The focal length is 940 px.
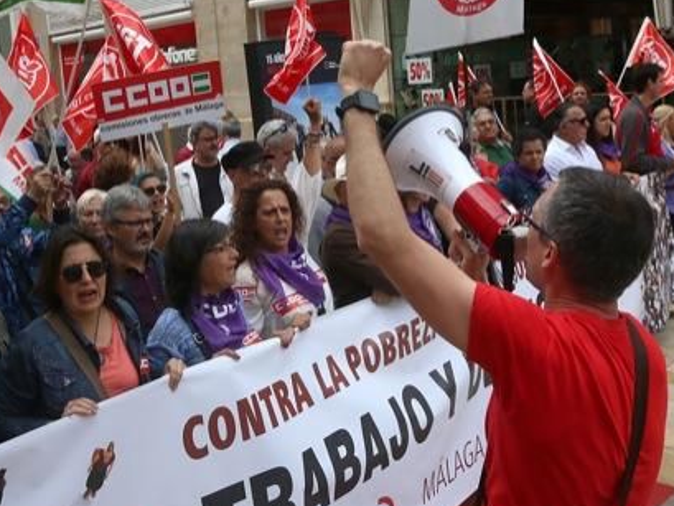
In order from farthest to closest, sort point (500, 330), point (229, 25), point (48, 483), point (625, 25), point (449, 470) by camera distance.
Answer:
1. point (229, 25)
2. point (625, 25)
3. point (449, 470)
4. point (48, 483)
5. point (500, 330)

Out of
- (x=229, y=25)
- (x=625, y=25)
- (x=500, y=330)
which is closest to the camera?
(x=500, y=330)

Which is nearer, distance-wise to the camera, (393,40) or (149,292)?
(149,292)

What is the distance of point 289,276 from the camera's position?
14.1 ft

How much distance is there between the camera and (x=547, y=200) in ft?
6.43

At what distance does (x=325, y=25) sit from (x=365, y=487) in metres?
13.4

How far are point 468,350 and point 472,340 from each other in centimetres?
3

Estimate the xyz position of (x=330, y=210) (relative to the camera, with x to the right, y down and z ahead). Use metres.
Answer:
(-0.04, -0.24, 5.24)

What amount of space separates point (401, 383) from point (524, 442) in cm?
205

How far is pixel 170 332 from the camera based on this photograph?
3.54 m

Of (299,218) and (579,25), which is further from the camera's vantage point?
(579,25)

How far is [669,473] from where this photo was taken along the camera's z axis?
16.0 feet

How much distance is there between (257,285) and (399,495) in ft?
3.50

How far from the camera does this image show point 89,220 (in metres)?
4.92

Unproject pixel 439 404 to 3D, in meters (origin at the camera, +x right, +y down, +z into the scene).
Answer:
(0.44, 0.65, 4.13)

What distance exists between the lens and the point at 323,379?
3641mm

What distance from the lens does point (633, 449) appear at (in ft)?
6.36

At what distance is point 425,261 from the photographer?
6.13 ft

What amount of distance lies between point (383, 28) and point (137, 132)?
32.8 feet

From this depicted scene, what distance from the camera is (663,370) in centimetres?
206

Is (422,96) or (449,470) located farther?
(422,96)

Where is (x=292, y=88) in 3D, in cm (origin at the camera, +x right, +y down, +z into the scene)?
(-38, -140, 784)

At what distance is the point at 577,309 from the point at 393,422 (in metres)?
2.00
